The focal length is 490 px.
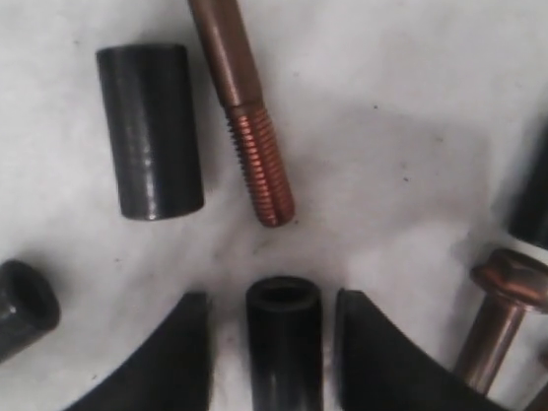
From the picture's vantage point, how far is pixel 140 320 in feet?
0.40

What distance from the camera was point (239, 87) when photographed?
0.337 feet

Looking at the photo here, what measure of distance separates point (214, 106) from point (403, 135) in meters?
0.05

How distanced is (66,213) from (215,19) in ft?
0.18

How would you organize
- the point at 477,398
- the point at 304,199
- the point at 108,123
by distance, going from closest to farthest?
the point at 477,398, the point at 108,123, the point at 304,199

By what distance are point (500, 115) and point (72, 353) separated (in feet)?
0.39

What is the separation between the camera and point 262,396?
0.12 metres

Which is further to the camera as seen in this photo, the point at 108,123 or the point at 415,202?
the point at 415,202

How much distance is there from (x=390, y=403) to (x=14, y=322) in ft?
0.25

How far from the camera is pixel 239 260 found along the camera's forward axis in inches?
4.75

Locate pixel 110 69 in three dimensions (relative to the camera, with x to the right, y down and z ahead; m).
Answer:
(-0.031, -0.026, 0.091)

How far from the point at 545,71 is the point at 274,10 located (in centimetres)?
6.9

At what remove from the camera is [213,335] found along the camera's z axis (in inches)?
4.94

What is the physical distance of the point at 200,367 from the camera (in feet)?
0.33

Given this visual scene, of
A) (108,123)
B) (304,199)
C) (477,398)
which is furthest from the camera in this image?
(304,199)

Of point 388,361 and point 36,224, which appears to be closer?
point 388,361

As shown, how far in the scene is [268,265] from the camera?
12.2 centimetres

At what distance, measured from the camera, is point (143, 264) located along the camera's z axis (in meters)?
0.12

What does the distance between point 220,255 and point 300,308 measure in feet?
0.08

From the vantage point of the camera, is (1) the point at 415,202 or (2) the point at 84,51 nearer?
(2) the point at 84,51

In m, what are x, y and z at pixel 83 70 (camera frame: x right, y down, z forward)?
(-0.040, -0.029, 0.102)

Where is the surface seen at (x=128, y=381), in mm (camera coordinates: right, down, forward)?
(-23, 28, 78)

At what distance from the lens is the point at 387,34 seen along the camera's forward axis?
0.364ft
